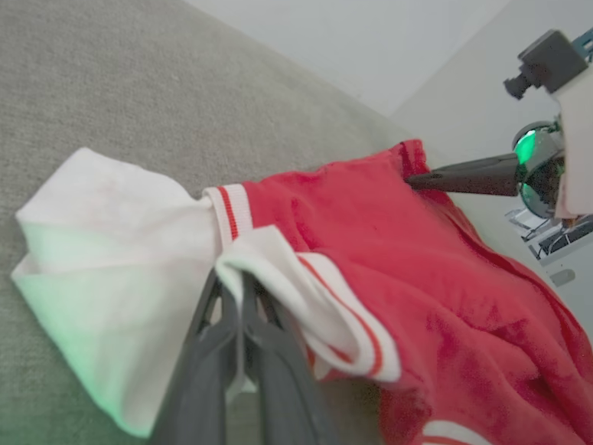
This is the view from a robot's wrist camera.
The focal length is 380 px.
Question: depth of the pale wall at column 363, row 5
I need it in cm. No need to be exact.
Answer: 53 centimeters.

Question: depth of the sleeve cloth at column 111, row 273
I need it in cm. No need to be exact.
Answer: 10 centimeters.

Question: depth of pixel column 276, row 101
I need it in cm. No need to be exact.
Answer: 25 centimeters.

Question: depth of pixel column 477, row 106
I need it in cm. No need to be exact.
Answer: 90 centimeters.

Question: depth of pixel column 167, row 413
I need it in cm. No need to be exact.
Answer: 6 centimeters.

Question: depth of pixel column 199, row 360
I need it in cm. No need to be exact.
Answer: 7 centimeters.

